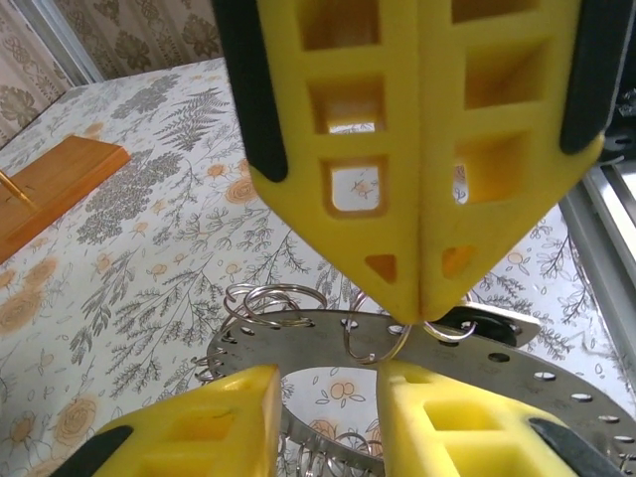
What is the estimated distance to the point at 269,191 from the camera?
0.06 meters

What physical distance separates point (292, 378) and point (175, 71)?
58.9 centimetres

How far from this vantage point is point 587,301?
0.718 feet

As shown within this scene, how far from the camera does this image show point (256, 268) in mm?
295

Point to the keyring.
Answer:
[489,323]

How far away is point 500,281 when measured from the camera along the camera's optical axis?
0.789 feet

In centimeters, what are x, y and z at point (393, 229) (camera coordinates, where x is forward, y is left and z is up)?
(6.0, -1.1, 0.2)

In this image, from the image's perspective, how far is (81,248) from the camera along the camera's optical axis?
364 millimetres

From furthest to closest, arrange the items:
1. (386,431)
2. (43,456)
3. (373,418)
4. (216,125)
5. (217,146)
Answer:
(216,125) > (217,146) > (43,456) > (373,418) > (386,431)

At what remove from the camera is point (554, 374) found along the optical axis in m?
0.09

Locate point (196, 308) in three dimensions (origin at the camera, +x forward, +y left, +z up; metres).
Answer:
(0.282, 0.091, -0.051)

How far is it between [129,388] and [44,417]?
59 mm

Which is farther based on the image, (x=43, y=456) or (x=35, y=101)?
(x=35, y=101)

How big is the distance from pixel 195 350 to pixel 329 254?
0.23m

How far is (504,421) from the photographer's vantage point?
6.3 centimetres

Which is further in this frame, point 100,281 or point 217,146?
point 217,146

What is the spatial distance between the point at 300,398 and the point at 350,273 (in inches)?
7.01

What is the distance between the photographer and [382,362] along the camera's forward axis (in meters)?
0.10
